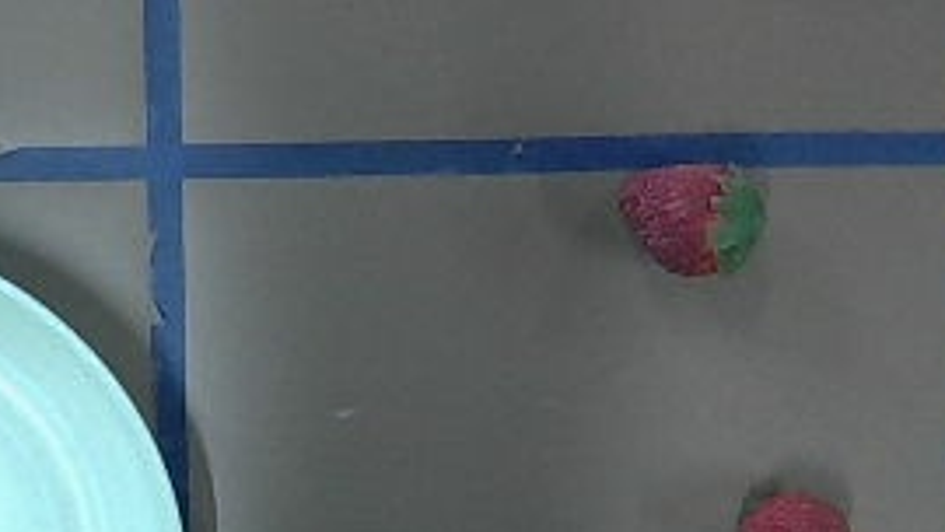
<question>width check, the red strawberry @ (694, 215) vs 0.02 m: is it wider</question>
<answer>yes</answer>
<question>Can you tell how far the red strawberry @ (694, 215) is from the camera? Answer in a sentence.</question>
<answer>The photo places the red strawberry @ (694, 215) at a depth of 0.434 m.</answer>
